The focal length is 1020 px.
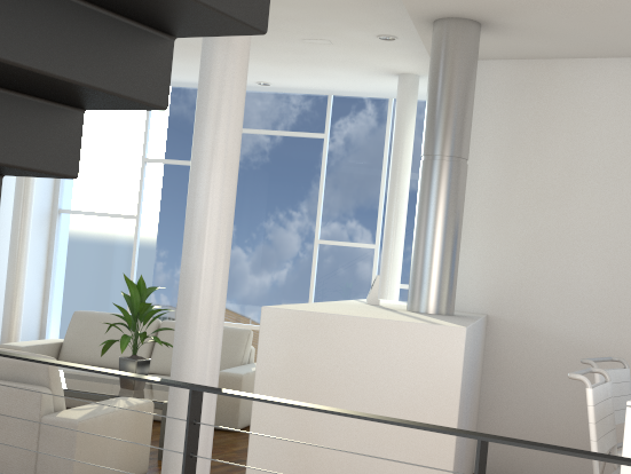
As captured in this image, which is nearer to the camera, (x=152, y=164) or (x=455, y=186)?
(x=455, y=186)

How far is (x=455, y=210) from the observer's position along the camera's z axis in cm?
465

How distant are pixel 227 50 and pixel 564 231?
2707mm

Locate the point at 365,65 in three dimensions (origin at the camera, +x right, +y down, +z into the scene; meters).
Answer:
(0.34, -1.17, 6.95)

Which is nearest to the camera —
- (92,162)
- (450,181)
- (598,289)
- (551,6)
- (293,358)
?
(293,358)

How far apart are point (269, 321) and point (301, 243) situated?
4.57 metres

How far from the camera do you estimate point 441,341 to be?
3.59 meters

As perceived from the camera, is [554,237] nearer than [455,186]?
No

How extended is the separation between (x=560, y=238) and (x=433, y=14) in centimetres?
138

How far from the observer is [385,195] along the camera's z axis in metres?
8.15

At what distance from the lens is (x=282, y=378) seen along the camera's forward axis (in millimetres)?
3700

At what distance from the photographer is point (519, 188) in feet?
17.6

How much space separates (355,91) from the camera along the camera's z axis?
313 inches

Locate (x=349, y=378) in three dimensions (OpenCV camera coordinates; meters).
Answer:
(0.12, 0.51, 3.65)

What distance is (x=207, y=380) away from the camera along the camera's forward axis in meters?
3.05

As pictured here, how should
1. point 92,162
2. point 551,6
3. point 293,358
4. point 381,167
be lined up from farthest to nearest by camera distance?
point 92,162 → point 381,167 → point 551,6 → point 293,358

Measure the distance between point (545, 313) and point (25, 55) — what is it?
3.82 m

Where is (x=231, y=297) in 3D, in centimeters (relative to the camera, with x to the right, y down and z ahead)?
(-69, 50, 838)

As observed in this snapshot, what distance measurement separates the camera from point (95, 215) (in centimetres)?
863

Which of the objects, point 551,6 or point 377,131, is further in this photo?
point 377,131

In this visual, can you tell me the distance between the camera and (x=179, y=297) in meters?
3.08

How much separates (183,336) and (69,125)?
2.93 feet

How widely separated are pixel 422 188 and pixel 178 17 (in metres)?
2.71
